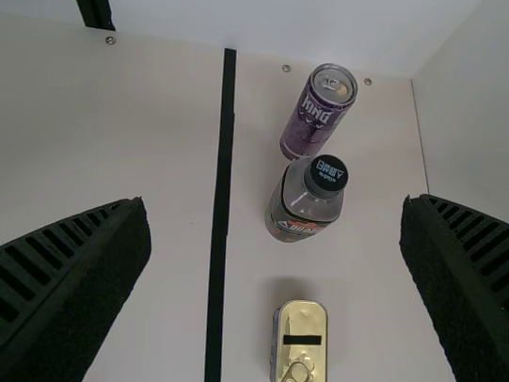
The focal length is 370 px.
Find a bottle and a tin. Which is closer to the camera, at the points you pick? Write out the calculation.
Bottle: pixel (306, 202), depth ≈ 36.6 cm
Tin: pixel (299, 324), depth ≈ 40.6 cm
Compare the depths: 36.6 < 40.6
Closer to the camera: bottle
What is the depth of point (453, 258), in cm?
7.9
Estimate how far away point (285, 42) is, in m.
0.564
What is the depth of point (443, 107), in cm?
56.1
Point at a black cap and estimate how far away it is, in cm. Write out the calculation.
Pixel: (326, 176)
Edges: (311, 191), (341, 161)
Size in the image = sqrt((341 - 311)^2 + (191 - 161)^2) = 42 px
True size ≈ 4.1 cm
Distance = focal length * true size / size in the image = 370 * 4.1 / 42 = 36.1 cm
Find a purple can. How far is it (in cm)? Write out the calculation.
Pixel: (329, 93)
Edges: (297, 104), (337, 124)
Size in the image = sqrt((337 - 297)^2 + (124 - 104)^2) = 45 px
True size ≈ 5.1 cm
Distance = focal length * true size / size in the image = 370 * 5.1 / 45 = 41.9 cm
